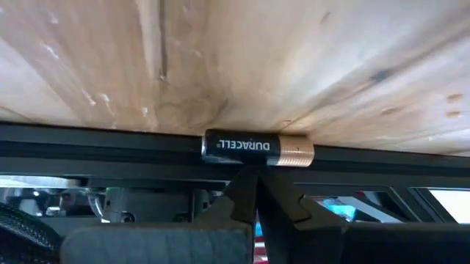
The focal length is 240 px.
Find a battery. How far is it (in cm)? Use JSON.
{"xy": [257, 149], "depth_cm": 10.0}
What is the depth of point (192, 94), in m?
0.07
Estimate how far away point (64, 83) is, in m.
0.06
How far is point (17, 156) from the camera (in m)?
0.09
